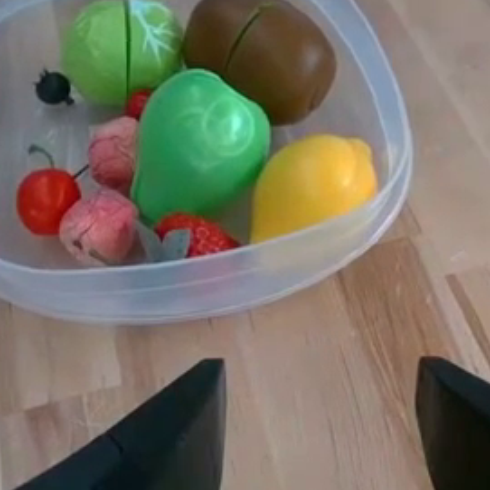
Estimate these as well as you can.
open gripper how much for the lemon?
A) 0.032 meters
B) 0.017 meters
C) 0.009 meters
A
Distance from the lemon @ (x=313, y=183) to the kiwi @ (x=263, y=49)?
A) 0.061 meters
B) 0.119 meters
C) 0.031 meters
A
How long is the lemon?
A) 0.048 meters
B) 0.092 meters
A
Find the distance between the kiwi and the camera.
A) 0.115 meters
B) 0.230 meters
B
